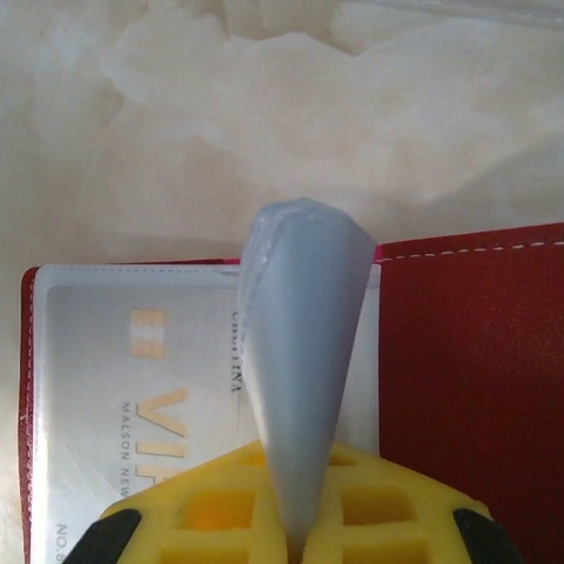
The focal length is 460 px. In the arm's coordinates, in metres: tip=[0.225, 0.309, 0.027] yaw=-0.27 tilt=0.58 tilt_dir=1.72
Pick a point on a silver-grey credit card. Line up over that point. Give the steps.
Silver-grey credit card: pixel (141, 398)
Spot straight below the gripper: (308, 439)
Offset right in the picture ≈ -0.037 m
Offset up in the picture ≈ 0.010 m
Picture right, in the arm's axes = (cos(yaw), sin(yaw)) = (cos(-0.27), sin(-0.27)) = (0.964, -0.267)
Picture up, in the arm's axes = (-sin(yaw), cos(yaw)) = (0.267, 0.964)
Move = offset right · picture right + offset up · picture up = -0.037 · (0.964, -0.267) + 0.010 · (0.267, 0.964) = (-0.033, 0.020) m
Target = tip + move = (0.225, 0.309) + (-0.033, 0.020) = (0.192, 0.329) m
Length of the move = √((-0.033)² + 0.020²) = 0.039 m
Lined up before the move (within 0.02 m)? 0.039 ≥ 0.02, so no
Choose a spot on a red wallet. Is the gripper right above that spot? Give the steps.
Red wallet: pixel (519, 346)
Spot straight below the gripper: (308, 439)
Offset right in the picture ≈ 0.046 m
Offset up in the picture ≈ 0.023 m
Picture right, in the arm's axes = (cos(yaw), sin(yaw)) = (cos(-0.27), sin(-0.27)) = (0.964, -0.267)
Picture up, in the arm's axes = (-sin(yaw), cos(yaw)) = (0.267, 0.964)
Move = offset right · picture right + offset up · picture up = 0.046 · (0.964, -0.267) + 0.023 · (0.267, 0.964) = (0.050, 0.010) m
Target = tip + move = (0.225, 0.309) + (0.050, 0.010) = (0.275, 0.319) m
Length of the move = √(0.050² + 0.010²) = 0.051 m
Lined up (within 0.02 m)? 0.051 ≥ 0.02, so no
